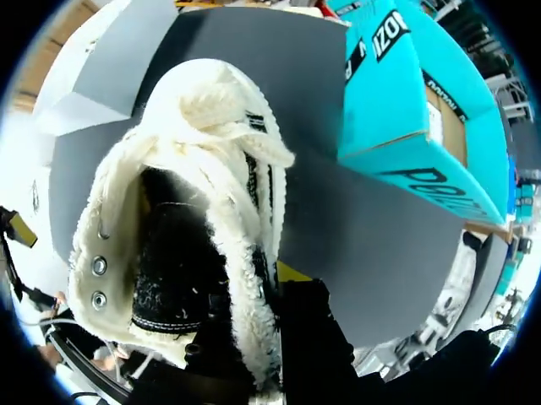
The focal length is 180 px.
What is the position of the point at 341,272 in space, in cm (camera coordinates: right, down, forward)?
(10.9, 11.2, 24.4)

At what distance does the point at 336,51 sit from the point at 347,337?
0.536 meters

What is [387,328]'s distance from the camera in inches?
10.42

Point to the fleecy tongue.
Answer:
(240, 260)

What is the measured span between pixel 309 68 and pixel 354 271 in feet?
1.057

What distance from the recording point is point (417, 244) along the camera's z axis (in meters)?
0.248

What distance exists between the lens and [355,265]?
0.801ft

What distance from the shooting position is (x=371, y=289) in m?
0.250

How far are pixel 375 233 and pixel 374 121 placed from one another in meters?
0.174

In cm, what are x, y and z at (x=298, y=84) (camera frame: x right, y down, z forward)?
(4.0, -16.5, 21.8)

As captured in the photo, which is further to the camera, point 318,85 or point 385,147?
point 318,85

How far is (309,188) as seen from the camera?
0.759ft

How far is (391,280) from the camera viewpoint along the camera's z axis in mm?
251

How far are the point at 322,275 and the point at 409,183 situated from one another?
183mm

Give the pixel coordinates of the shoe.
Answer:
[169, 271]

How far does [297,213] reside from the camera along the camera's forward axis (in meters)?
0.233

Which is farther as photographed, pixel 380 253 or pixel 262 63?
pixel 380 253

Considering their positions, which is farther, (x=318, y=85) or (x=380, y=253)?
(x=380, y=253)

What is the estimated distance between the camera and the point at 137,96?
0.682 feet
